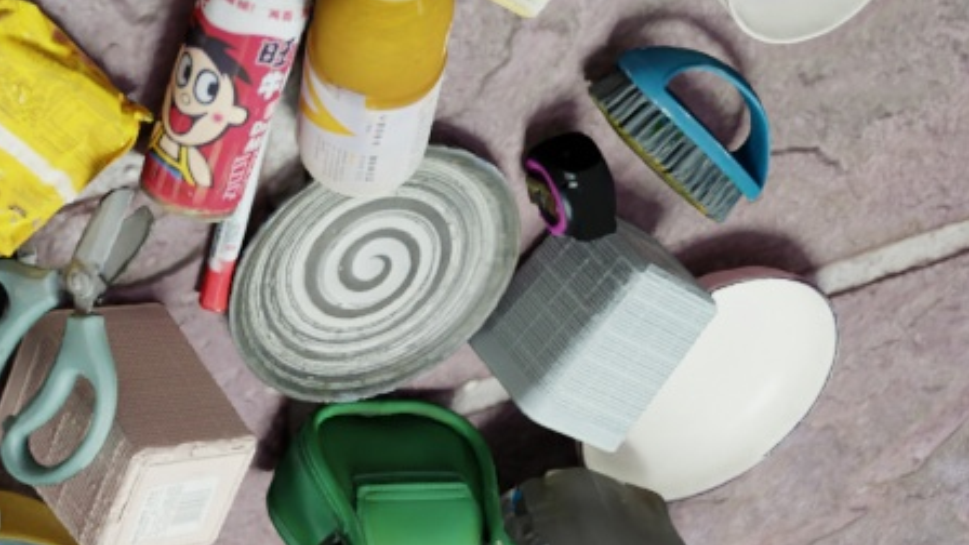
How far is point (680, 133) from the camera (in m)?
1.095
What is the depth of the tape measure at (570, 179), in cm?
110.8
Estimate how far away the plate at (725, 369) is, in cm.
128.1
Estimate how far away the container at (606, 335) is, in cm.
116.8
